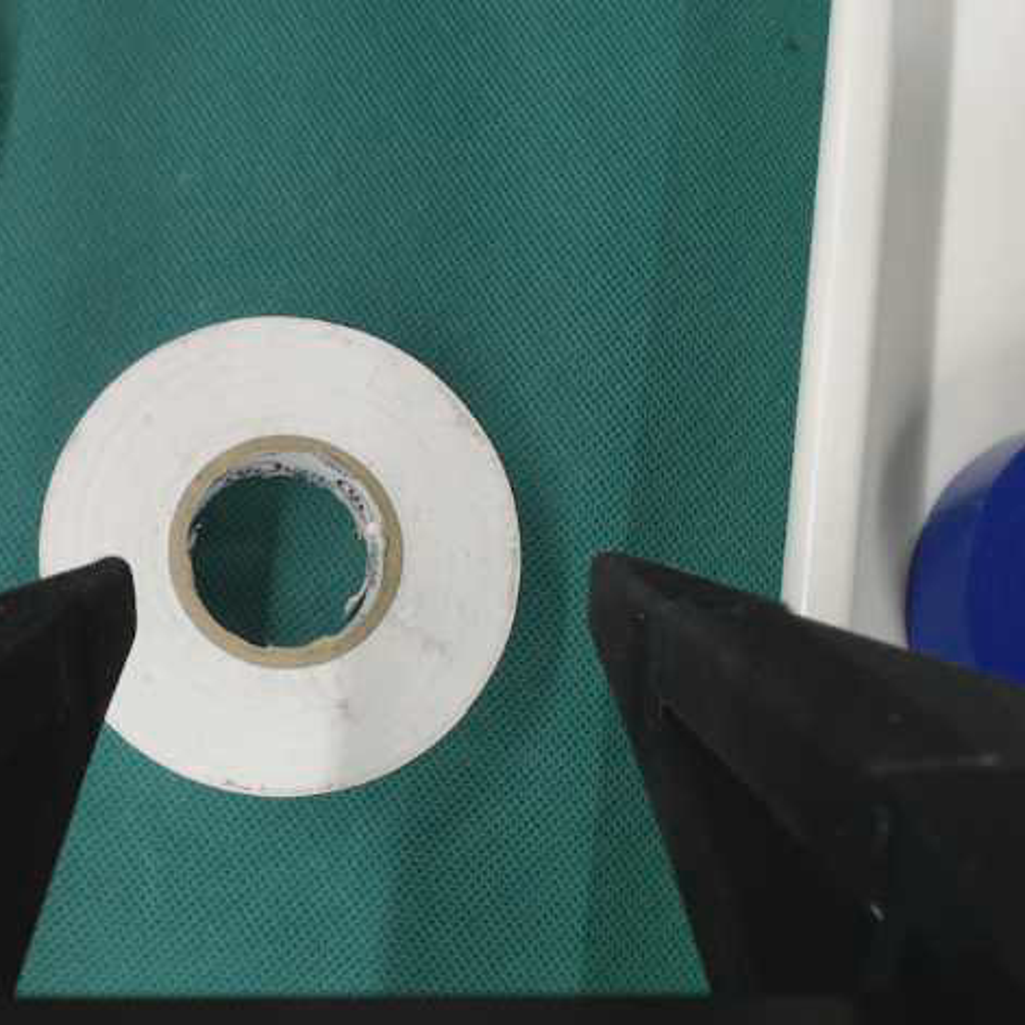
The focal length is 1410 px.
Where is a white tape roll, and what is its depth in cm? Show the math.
Position in the image: (314, 401)
Endpoints: (190, 336), (385, 771)
Apparent size = √((385 - 190)² + (771 - 336)²) = 477 px
Actual size ≈ 7.4 cm
Depth = focal length × actual size / apparent size = 1410 × 7.4 / 477 = 21.9 cm
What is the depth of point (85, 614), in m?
0.138
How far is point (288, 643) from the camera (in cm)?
23.6
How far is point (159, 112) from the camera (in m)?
0.247
